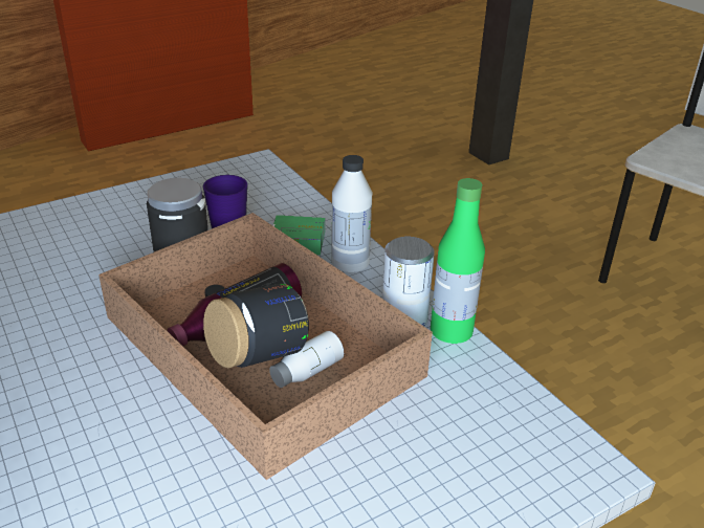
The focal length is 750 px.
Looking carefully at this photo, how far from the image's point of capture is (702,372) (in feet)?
7.404

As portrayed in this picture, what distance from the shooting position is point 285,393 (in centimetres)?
94.7

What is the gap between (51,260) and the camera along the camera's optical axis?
118.2cm

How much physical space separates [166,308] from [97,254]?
0.199m

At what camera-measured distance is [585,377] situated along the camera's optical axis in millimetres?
2224

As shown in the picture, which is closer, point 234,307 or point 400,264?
point 234,307

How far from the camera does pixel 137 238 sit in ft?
4.069

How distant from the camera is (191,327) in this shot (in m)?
0.982

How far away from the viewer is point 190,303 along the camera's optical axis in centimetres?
109.4

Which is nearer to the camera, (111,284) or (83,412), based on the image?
(83,412)

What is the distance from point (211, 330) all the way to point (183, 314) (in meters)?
0.187

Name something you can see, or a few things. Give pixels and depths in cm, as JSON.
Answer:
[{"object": "cup", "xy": [225, 204], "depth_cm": 114.7}, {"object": "bottle", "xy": [351, 217], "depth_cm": 111.8}, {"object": "jar", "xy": [256, 326], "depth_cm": 86.3}]

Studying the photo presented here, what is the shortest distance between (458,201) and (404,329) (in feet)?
0.575

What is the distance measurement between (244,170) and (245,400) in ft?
2.055

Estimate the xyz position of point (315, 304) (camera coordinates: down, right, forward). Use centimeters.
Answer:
(5.9, -5.3, 110.0)

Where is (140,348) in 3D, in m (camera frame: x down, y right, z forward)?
(0.113, -0.283, 1.003)

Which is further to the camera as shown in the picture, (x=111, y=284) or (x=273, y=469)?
(x=111, y=284)

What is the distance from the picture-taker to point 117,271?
103.4 centimetres
